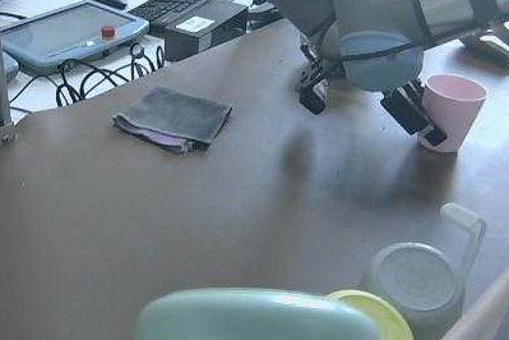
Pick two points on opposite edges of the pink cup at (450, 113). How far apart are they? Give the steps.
True span ≈ 6.3 cm
Edges: (424, 105), (472, 121)
Apparent span = √((472 − 424)² + (121 − 105)²) = 51 px
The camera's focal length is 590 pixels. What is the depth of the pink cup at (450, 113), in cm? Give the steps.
Distance = focal length × true span ÷ apparent span = 590 × 6.3 ÷ 51 = 72.9 cm
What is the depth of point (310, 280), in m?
0.578
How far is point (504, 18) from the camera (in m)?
0.540
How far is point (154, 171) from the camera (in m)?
0.718
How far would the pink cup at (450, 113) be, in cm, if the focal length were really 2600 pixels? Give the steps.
Distance = focal length × true span ÷ apparent span = 2600 × 6.3 ÷ 51 = 321.2 cm
